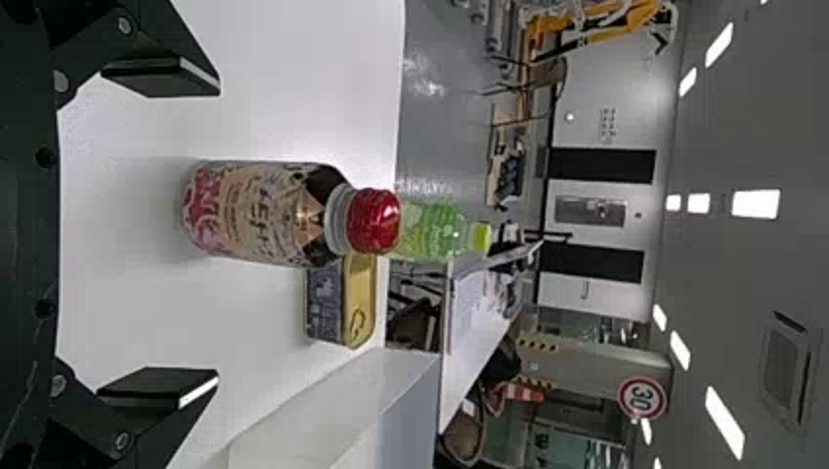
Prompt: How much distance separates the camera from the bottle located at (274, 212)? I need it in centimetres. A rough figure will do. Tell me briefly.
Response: Seen from the camera, the bottle located at (274, 212) lies at a depth of 23 cm.

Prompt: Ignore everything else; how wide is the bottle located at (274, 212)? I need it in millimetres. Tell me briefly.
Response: For the bottle located at (274, 212), the width is 58 mm.

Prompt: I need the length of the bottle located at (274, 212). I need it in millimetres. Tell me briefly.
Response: The physical length of the bottle located at (274, 212) comes to roughly 130 mm.

